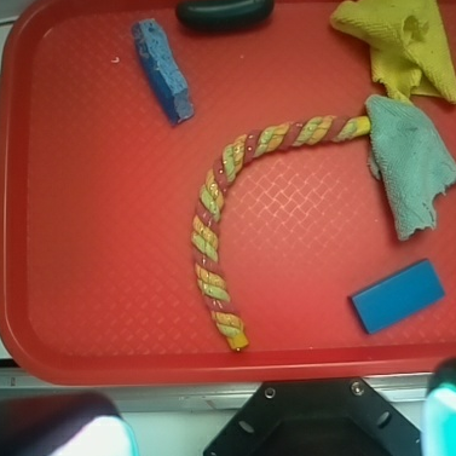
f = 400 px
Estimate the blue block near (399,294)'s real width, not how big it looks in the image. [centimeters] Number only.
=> 3
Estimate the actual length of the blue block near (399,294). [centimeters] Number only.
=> 6
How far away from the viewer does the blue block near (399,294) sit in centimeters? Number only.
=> 27
